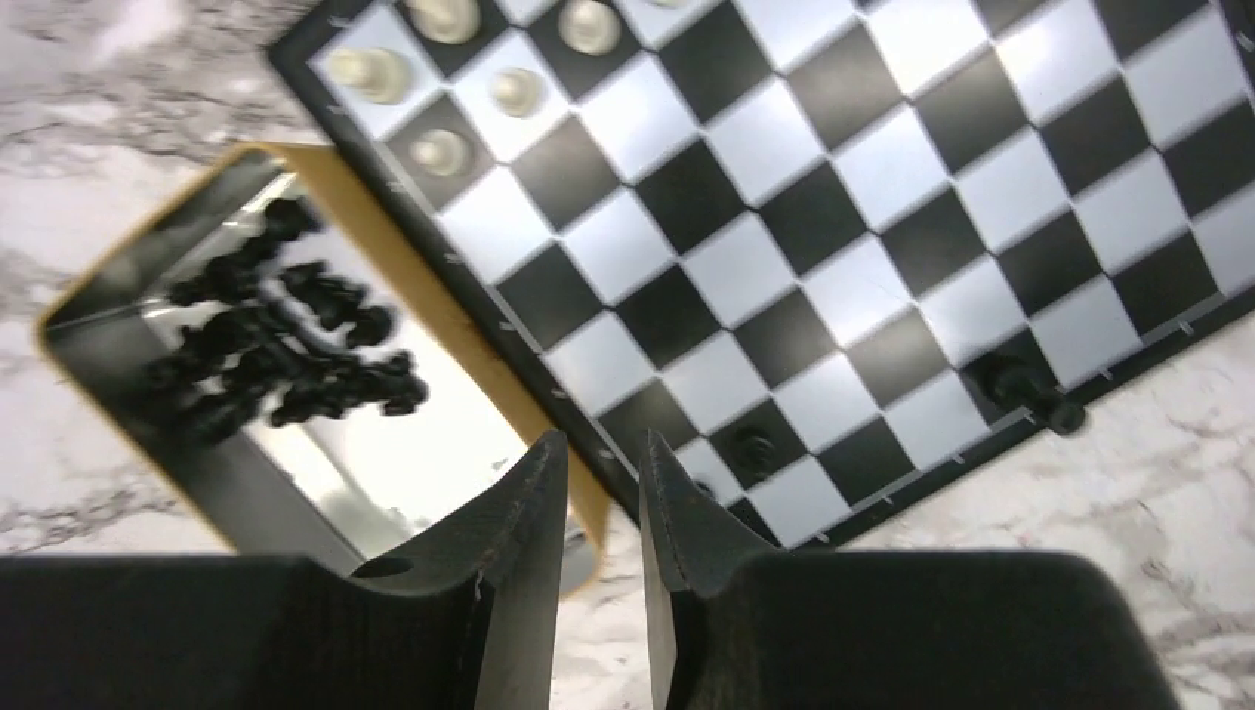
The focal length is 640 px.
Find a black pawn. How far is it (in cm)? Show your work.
Pixel: (1017, 383)
Endpoints: (990, 374), (1087, 419)
Apparent size = sqrt((1087 - 990)^2 + (419 - 374)^2) = 107 px
Physical size: about 3.7 cm
Distance = focal length * physical size / apparent size = 640 * 3.7 / 107 = 22.1 cm
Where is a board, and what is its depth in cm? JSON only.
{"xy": [825, 200], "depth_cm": 22.8}
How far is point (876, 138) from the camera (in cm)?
22.1
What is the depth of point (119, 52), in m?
0.23
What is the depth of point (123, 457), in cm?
28.3
